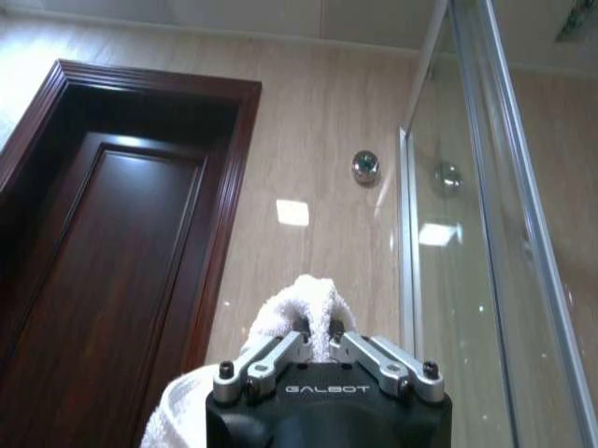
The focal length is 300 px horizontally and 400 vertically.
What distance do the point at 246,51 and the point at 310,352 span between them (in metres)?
1.240

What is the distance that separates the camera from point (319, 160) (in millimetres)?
1027

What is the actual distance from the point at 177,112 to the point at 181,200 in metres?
0.283

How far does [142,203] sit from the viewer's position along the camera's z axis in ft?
3.521

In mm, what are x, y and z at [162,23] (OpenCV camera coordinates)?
(-596, -663, 1280)

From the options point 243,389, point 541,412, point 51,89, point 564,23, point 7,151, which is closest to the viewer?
point 243,389

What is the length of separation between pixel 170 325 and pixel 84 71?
0.854m

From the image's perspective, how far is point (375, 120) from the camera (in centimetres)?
109.8

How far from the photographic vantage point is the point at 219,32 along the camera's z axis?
127.1 centimetres

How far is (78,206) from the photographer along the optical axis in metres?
1.070

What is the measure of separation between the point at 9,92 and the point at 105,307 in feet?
2.579

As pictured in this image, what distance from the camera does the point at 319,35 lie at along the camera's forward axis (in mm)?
1229

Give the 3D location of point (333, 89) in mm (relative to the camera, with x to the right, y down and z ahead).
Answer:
(122, -407, 1156)

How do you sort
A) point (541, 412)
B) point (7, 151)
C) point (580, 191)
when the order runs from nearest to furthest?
1. point (541, 412)
2. point (580, 191)
3. point (7, 151)

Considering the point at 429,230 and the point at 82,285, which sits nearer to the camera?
the point at 429,230

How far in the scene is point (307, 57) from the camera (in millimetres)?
1225

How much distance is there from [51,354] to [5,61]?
0.965m

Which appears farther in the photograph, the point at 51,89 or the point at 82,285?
the point at 51,89

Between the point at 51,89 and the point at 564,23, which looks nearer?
the point at 564,23

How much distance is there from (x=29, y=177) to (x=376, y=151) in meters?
1.185

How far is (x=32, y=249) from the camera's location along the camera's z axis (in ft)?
3.282

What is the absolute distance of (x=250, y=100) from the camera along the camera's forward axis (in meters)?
1.115

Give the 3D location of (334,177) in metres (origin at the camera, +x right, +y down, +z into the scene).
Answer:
(0.112, -0.130, 0.999)
